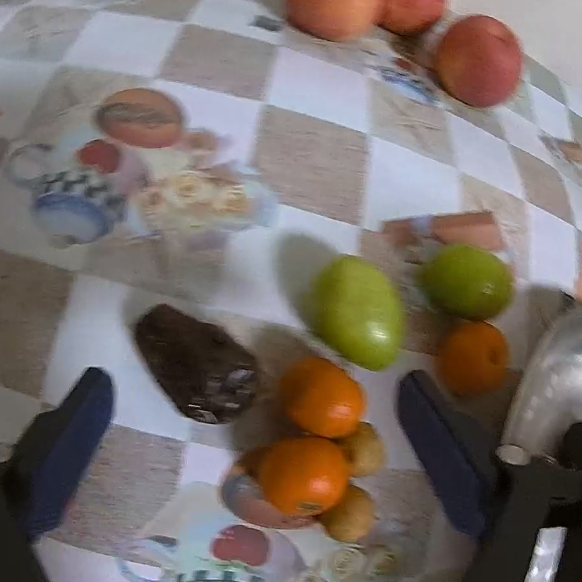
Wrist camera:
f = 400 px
width check, the wrinkled dark-brown fruit seen at x=199, y=365 vs 0.66 inches: is it wider
Answer yes or no.

Yes

checking depth order, the steel bowl seen at x=570, y=391 or the wrinkled dark-brown fruit seen at x=199, y=365 nearer the camera?

The wrinkled dark-brown fruit

Checking: how far is the small orange fruit seen at x=472, y=353 from the wrinkled dark-brown fruit seen at x=199, y=365 (inches)?

5.2 inches

